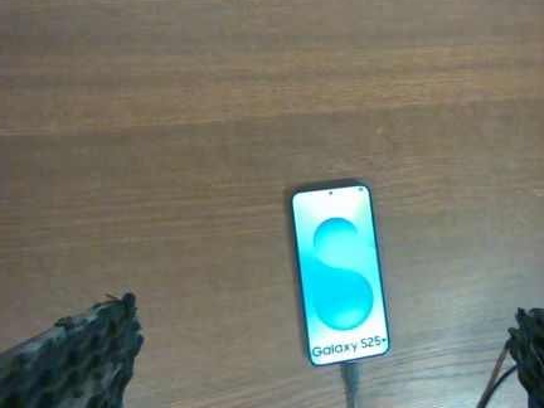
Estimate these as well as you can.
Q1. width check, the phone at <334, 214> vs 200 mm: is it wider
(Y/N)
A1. N

